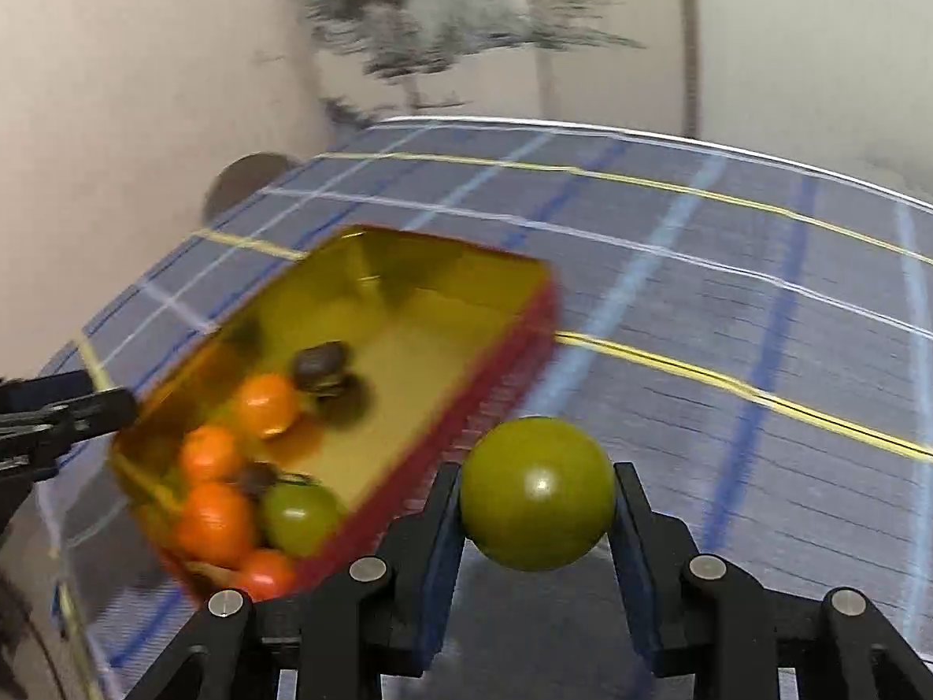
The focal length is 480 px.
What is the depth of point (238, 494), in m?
0.178
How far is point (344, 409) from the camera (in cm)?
26.3
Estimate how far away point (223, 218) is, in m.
0.529
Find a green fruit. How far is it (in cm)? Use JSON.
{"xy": [539, 483], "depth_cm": 9.6}
